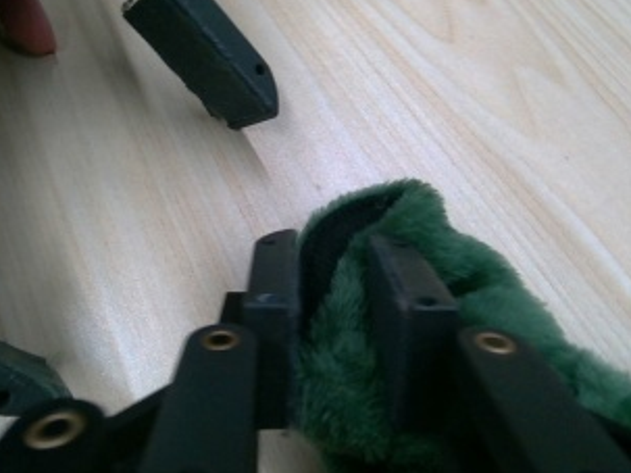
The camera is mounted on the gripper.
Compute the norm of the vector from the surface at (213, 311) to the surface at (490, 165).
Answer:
about 8.8 cm
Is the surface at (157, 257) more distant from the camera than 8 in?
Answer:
no
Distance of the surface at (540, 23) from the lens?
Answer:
about 15.8 cm
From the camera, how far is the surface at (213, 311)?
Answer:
about 11.2 cm
